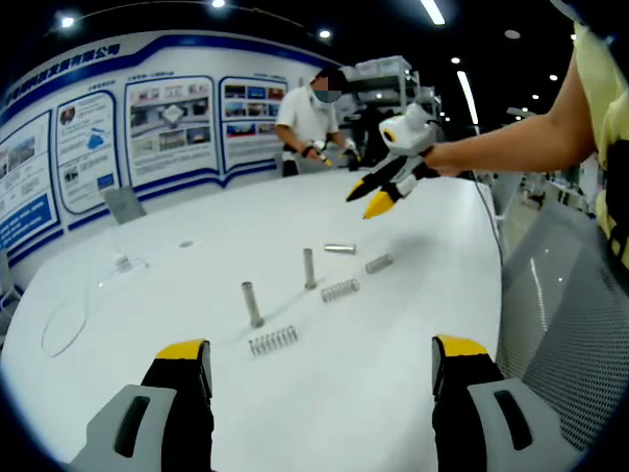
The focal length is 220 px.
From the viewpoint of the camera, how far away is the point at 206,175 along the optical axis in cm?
207.2

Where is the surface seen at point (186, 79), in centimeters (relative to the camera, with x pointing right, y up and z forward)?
(-128.6, 157.4, 152.1)

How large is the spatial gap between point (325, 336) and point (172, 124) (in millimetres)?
2299

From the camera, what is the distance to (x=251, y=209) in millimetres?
704

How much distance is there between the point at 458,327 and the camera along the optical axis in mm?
205

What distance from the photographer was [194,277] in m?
0.336

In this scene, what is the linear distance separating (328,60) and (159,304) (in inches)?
153.21

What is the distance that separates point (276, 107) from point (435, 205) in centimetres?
249.2

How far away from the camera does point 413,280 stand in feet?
0.996

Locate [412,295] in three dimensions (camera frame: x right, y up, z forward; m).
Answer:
(0.134, -0.081, 0.272)

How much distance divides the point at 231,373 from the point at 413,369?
17.7 centimetres

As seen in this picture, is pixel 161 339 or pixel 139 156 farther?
pixel 139 156

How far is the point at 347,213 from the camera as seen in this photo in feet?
2.035

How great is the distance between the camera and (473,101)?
3.086 m

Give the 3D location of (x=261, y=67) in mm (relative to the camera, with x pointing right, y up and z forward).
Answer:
(-651, 2074, 2071)

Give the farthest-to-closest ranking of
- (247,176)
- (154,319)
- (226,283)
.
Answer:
(247,176) → (226,283) → (154,319)

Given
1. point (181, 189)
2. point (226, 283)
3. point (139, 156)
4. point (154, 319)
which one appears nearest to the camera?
point (154, 319)

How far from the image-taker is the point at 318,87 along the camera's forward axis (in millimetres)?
1241

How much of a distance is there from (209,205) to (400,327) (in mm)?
823

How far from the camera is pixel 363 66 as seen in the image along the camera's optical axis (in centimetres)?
193.8

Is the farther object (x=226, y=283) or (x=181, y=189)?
(x=181, y=189)

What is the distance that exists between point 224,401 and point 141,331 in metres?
0.168

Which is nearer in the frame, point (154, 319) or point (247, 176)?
point (154, 319)
